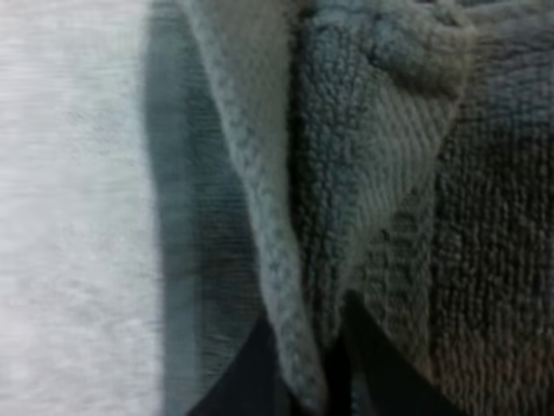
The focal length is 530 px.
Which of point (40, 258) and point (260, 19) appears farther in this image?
point (40, 258)

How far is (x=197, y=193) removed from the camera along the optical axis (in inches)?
5.46

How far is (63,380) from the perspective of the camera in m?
0.169

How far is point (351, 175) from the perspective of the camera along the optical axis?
12.6 cm

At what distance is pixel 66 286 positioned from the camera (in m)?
0.163

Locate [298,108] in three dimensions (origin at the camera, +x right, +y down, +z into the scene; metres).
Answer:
(0.004, -0.026, 0.127)

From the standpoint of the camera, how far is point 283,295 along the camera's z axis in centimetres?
9.4

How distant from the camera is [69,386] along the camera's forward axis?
0.553 feet

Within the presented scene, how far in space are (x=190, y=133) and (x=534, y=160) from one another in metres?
0.084

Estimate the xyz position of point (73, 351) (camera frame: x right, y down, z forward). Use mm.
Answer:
(-66, 42, 166)

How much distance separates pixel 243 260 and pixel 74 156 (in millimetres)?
57

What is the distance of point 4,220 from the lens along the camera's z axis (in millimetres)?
171

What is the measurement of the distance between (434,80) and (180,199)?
2.76 inches

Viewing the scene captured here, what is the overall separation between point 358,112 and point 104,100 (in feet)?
0.228

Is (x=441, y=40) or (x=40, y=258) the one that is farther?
(x=40, y=258)

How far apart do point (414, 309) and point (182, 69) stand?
0.278 feet

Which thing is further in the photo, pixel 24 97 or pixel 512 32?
pixel 24 97

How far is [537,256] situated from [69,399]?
0.143m

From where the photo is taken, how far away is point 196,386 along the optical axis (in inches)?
5.64

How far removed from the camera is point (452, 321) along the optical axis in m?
0.125

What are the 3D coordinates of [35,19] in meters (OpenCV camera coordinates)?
(-0.075, -0.059, 0.160)
